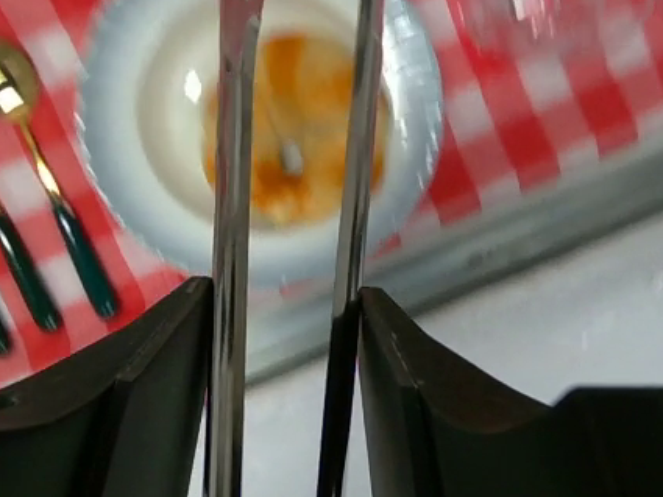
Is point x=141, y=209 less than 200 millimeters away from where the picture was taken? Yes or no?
No
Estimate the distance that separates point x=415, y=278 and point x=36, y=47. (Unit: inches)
Roughly 10.9 inches
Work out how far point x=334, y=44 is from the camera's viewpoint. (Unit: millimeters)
Roughly 335 millimeters
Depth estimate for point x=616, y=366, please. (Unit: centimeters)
Roughly 44.8 centimeters
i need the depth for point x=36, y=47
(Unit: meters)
Roughly 0.351 meters
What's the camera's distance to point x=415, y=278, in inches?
Roughly 16.4 inches
